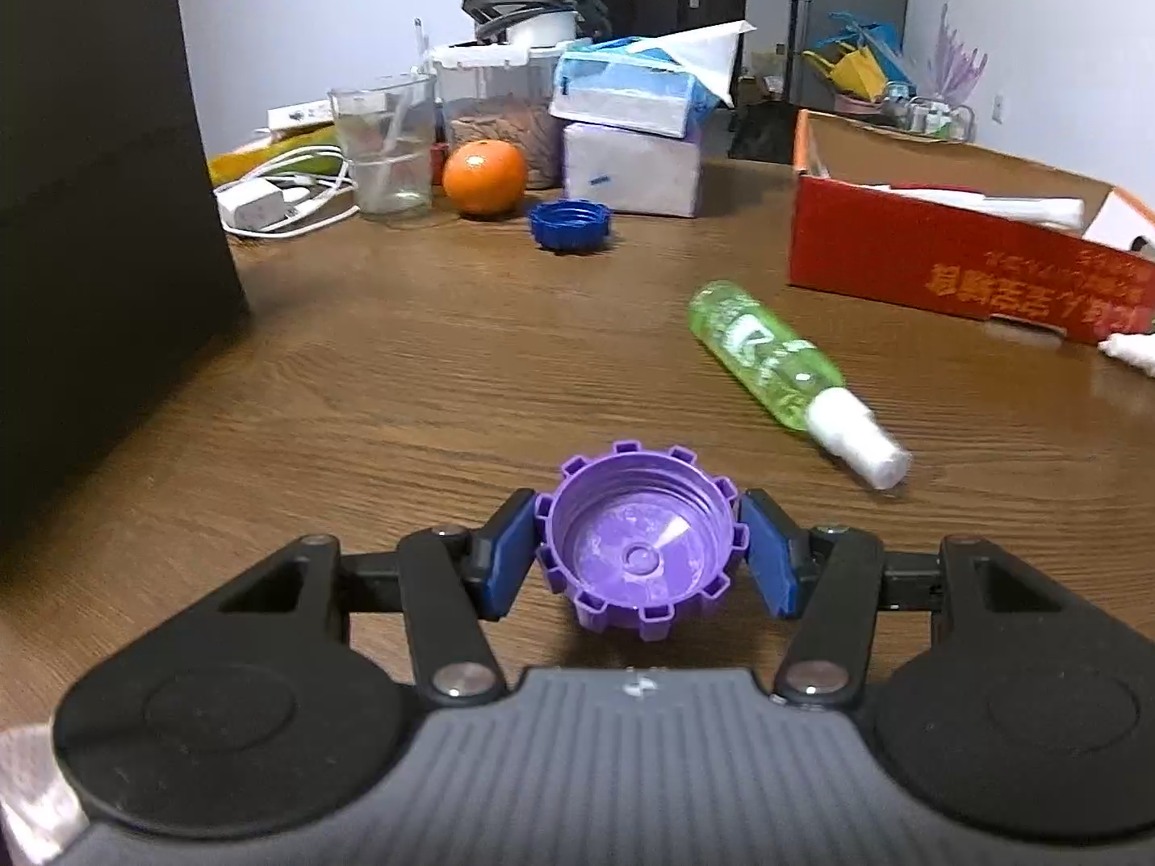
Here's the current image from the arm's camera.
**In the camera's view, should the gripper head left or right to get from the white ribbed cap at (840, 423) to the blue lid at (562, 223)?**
left

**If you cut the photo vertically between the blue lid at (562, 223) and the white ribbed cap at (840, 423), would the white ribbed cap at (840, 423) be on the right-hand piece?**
yes

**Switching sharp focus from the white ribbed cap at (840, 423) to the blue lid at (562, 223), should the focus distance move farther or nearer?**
farther

